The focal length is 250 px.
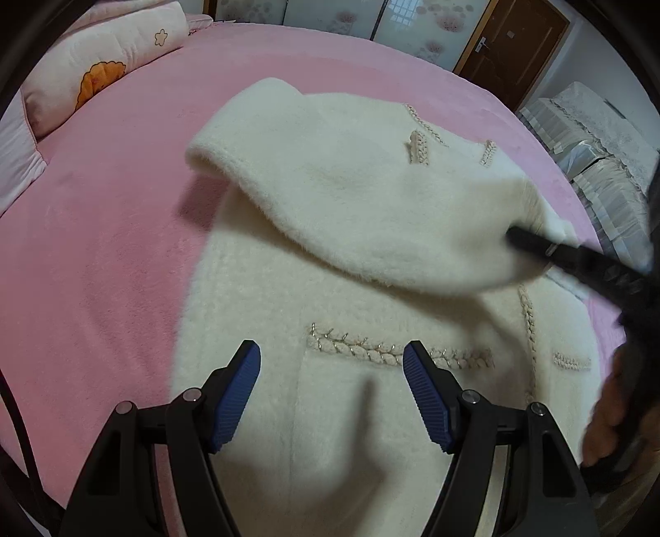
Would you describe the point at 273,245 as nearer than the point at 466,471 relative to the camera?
No

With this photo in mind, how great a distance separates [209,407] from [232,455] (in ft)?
0.201

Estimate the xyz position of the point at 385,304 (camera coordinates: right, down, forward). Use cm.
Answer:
(3.7, 1.6, 16.3)

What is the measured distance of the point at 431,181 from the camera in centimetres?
23.5

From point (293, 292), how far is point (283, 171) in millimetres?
90

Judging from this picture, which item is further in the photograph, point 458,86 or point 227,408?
point 458,86

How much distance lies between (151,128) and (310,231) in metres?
0.267

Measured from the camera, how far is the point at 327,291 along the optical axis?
158 mm

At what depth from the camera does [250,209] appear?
0.572 ft

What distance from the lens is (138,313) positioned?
5.08 inches

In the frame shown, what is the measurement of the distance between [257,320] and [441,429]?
0.108 meters

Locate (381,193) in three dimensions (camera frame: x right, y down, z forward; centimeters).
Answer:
(4.7, -7.6, 21.1)

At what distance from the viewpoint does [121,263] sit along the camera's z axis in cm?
13.9

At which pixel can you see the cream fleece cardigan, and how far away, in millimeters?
(371, 256), 171 millimeters

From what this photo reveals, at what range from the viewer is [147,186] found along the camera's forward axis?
17.5 centimetres

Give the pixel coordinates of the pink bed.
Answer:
(103, 256)

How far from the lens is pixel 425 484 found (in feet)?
0.373

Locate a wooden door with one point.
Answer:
(520, 46)

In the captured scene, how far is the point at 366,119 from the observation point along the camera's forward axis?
28.7cm

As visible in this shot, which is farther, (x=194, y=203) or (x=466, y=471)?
(x=194, y=203)
